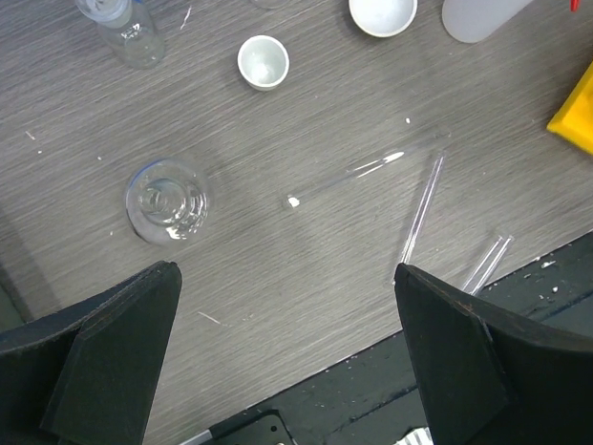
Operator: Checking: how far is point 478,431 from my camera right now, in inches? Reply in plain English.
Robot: About 3.3 in from the camera.
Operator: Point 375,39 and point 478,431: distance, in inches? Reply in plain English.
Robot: Estimated: 14.6 in.
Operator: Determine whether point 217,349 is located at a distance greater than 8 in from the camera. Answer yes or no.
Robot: yes
